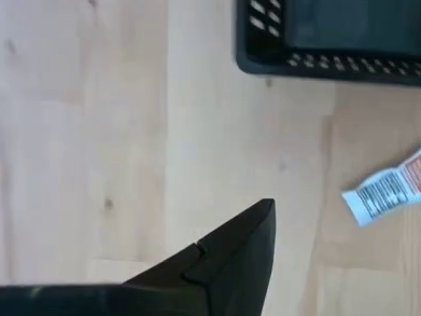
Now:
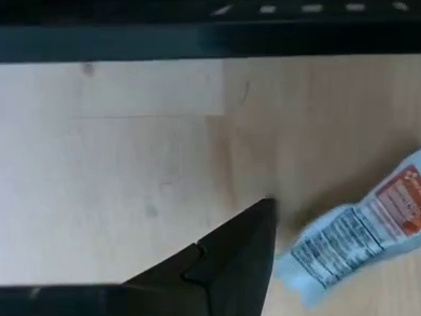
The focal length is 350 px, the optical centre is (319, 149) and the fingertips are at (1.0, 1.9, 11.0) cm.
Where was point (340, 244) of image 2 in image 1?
[384, 191]
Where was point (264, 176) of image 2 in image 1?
[347, 150]
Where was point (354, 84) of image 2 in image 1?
[399, 106]
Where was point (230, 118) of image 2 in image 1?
[336, 117]
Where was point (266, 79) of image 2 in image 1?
[357, 99]
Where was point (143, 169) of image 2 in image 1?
[284, 142]
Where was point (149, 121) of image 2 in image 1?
[294, 115]
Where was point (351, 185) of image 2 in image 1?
[392, 158]
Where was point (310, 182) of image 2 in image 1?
[370, 155]
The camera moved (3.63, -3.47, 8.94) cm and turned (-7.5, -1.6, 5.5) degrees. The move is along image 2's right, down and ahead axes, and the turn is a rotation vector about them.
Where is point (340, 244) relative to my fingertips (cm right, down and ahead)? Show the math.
Same point in image 1: (384, 191)
Lens distortion: small
Without the rotation = (384, 191) rotated by (7.5, 1.6, -5.5) degrees = (395, 138)
Disparity in y = 138 - 244 = -106 px
Pixels from centre = 138 - 149 = -11 px
Depth = (focal length · move down - pixels from centre · move ahead) / disparity = (350 · (-3.47) - (-11) · 8.94) / (-106) = (-1214.5 - (-98.34)) / (-106) = -1116.16 / (-106) = 10.5 cm
Right of the camera = (x - centre x) · depth / focal length = (340 - 319) · 10.5 / 350 = 0.6 cm
Down from the camera = (y - centre y) · depth / focal length = (244 - 149) · 10.5 / 350 = 2.9 cm
Offset = (right, down, depth) - fingertips = (0.6, 2.9, 10.5) - (1.0, 1.9, 11.0) = (-0.4, 1.0, -0.5) cm
Is that point where the fingertips would close? yes
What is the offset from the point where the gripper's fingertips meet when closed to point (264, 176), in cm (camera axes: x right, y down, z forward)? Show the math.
Same point in image 1: (347, 150)
Lens distortion: small
Without the rotation = (347, 150) rotated by (7.5, 1.6, -5.5) degrees = (355, 101)
Disparity in x = 355 - 264 = 91 px
Pixels from centre = 355 - 319 = 36 px
Depth = (focal length · move right - pixels from centre · move ahead) / disparity = (350 · 3.63 - 36 · 8.94) / 91 = (1270.5 - 321.84) / 91 = 948.66 / 91 = 10.4 cm
Right of the camera = (x - centre x) · depth / focal length = (264 - 319) · 10.4 / 350 = -1.6 cm
Down from the camera = (y - centre y) · depth / focal length = (176 - 149) · 10.4 / 350 = 0.8 cm
Offset = (right, down, depth) - fingertips = (-1.6, 0.8, 10.4) - (1.0, 1.9, 11.0) = (-2.6, -1.1, -0.6) cm
Is that point where the fingertips would close? maybe
